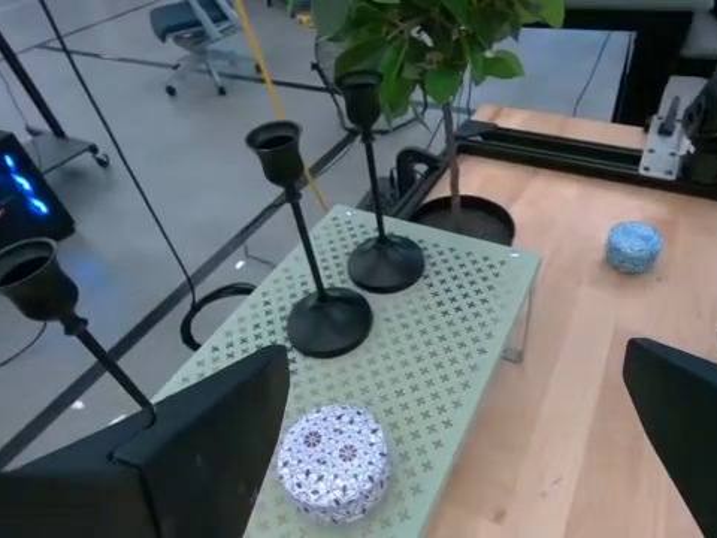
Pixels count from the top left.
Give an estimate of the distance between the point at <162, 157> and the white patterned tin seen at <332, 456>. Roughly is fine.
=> It's about 285 centimetres.
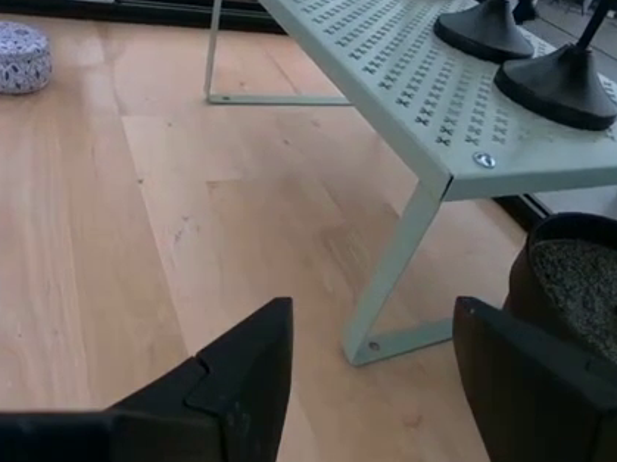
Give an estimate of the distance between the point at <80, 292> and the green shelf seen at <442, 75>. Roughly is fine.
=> It's about 23 centimetres.
